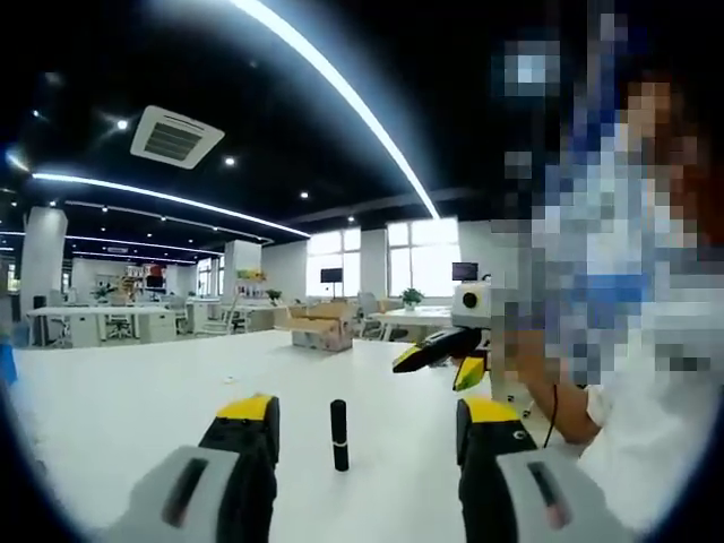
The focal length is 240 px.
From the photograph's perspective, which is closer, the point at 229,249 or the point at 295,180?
the point at 295,180

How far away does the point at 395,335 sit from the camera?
8.855ft

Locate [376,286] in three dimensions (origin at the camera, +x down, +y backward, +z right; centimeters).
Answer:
(2.4, -519.8, 18.6)

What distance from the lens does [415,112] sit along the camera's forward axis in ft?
7.00

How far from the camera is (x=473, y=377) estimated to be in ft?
0.72

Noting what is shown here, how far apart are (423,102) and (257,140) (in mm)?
2073

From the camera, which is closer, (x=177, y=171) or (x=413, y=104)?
(x=413, y=104)

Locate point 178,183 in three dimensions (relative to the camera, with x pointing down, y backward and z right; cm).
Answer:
(-172.3, -281.2, -320.4)

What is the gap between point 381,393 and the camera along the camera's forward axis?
1.659 feet

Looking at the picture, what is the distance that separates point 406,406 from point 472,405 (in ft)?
1.29

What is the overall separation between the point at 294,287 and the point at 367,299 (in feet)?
11.78

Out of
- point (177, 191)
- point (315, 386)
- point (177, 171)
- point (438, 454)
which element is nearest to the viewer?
point (438, 454)

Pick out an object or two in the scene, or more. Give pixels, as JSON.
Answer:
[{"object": "thin dark cable", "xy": [554, 414]}]

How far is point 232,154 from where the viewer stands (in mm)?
2554

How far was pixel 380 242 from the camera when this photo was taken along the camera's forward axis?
5298 millimetres

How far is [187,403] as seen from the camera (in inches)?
13.24

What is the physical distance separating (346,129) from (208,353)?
279.5cm

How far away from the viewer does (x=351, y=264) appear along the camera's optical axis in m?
5.58
